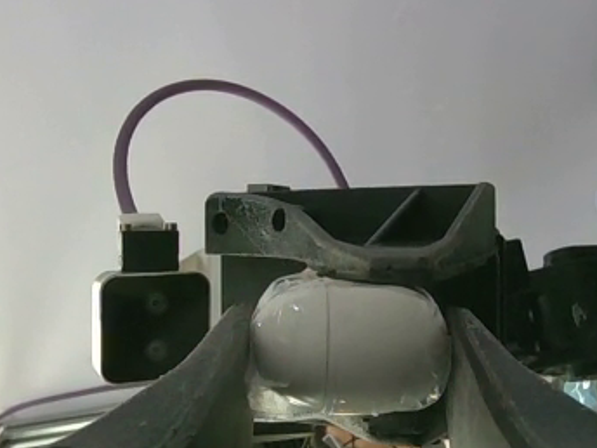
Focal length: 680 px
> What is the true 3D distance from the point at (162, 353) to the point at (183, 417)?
roughly 18.9 centimeters
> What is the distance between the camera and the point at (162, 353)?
roughly 27.0 centimeters
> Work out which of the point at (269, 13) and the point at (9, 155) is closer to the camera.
the point at (269, 13)
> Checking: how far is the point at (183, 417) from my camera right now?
roughly 8.7 centimeters
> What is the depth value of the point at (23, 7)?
roughly 74.9 centimeters
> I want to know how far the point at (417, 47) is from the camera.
roughly 70.3 centimeters
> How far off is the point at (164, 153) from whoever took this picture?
roughly 80.3 centimeters
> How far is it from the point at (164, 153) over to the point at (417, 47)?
roughly 31.3 centimeters
